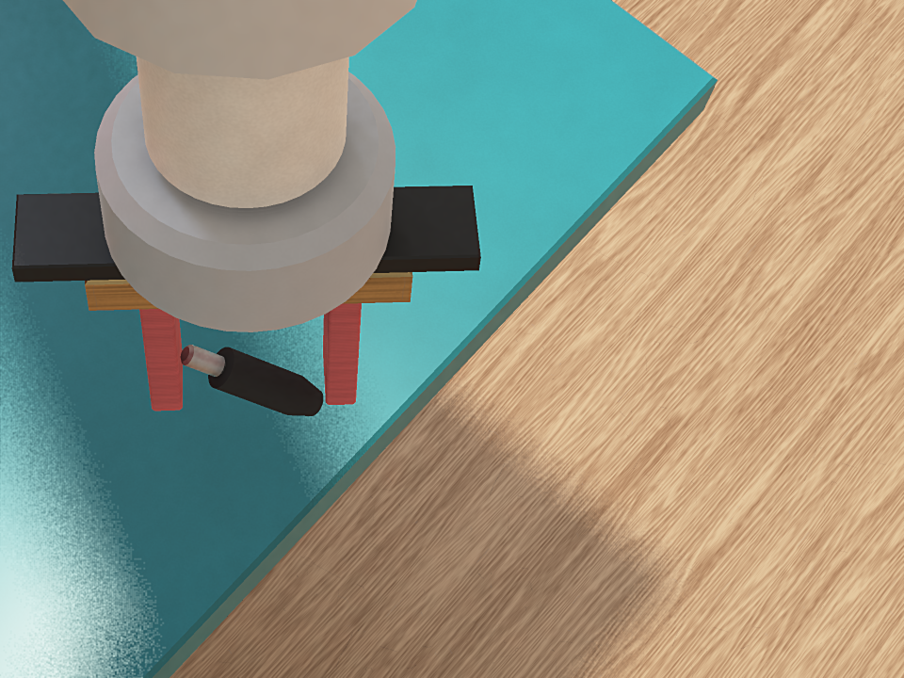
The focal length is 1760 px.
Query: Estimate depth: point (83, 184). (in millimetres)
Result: 680 millimetres.
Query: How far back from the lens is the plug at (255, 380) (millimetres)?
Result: 445 millimetres.
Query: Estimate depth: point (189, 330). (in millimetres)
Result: 660 millimetres.
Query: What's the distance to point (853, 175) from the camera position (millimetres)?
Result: 1507 millimetres.
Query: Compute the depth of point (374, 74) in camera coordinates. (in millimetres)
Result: 718 millimetres.
